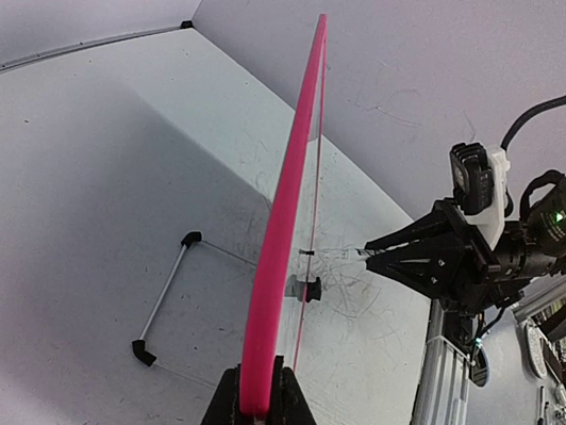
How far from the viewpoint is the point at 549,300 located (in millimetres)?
711

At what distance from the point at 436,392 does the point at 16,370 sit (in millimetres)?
506

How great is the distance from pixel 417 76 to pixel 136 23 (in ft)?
1.799

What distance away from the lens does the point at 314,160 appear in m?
0.644

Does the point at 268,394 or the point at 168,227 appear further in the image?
the point at 168,227

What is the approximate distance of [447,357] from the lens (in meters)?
0.507

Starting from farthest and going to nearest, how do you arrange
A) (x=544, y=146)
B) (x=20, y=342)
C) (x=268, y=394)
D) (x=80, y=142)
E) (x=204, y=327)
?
(x=544, y=146) > (x=80, y=142) > (x=204, y=327) > (x=20, y=342) > (x=268, y=394)

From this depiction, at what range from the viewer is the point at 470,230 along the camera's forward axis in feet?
0.948

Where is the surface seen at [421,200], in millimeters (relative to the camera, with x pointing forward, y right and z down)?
(740, 298, -23)

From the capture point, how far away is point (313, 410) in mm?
345

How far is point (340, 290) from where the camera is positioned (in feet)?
1.574

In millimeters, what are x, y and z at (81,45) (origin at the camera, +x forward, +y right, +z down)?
(487, -329, -273)

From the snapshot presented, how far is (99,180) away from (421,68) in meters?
0.582

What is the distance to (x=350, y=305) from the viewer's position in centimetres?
47.3

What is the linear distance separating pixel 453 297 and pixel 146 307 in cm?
27.8

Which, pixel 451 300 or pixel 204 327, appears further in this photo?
pixel 204 327

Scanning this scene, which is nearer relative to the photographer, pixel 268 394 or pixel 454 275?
pixel 268 394

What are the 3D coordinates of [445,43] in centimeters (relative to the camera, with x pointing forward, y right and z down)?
(57.7, 30.6, -30.8)

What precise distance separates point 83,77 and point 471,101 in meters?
0.669

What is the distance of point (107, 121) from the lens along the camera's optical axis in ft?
1.372

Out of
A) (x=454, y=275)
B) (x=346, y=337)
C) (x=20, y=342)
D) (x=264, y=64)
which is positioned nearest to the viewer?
(x=20, y=342)

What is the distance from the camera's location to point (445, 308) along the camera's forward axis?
297 mm

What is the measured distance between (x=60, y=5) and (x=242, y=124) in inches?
13.82
